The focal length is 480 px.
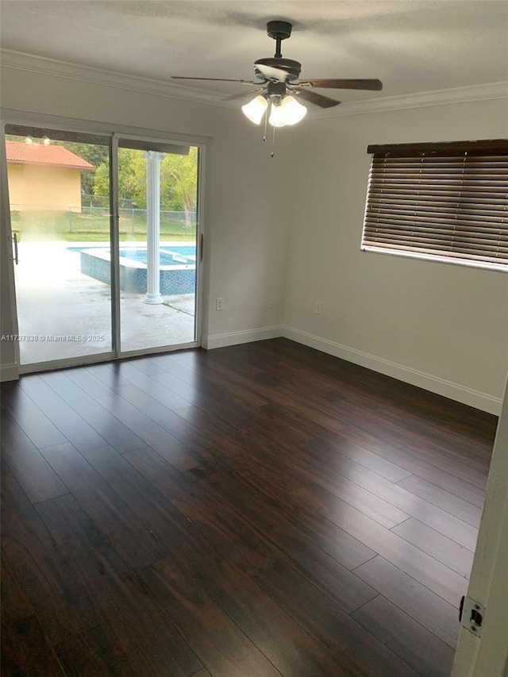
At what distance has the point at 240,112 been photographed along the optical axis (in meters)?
4.67

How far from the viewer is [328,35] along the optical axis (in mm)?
2658

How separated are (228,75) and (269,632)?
3589 mm

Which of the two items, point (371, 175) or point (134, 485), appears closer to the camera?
point (134, 485)

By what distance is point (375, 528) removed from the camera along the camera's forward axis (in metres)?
2.42

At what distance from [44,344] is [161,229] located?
150 cm

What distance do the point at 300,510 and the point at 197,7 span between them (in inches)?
102

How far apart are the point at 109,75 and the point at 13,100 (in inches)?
30.1

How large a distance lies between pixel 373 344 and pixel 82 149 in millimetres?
3154

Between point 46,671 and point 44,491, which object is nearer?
point 46,671

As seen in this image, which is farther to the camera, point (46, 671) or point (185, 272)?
point (185, 272)

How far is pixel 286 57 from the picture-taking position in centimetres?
312

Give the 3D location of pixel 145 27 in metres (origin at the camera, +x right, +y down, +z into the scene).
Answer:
(-0.60, -1.73, 2.68)

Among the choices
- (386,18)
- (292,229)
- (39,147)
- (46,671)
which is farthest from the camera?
(292,229)

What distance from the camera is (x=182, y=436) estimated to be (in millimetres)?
3225

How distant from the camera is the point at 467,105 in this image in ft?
12.2

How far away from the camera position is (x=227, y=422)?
11.4 ft

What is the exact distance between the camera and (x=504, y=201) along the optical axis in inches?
142

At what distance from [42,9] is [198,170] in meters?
2.27

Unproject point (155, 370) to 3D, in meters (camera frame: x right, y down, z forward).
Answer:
(-0.90, 0.29, 4.39)

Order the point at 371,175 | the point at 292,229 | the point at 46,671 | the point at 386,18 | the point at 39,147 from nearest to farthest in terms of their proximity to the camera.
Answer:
the point at 46,671 → the point at 386,18 → the point at 39,147 → the point at 371,175 → the point at 292,229

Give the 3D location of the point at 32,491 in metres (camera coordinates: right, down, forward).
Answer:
(-1.17, 0.81, 2.55)

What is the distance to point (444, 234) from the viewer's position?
402 cm
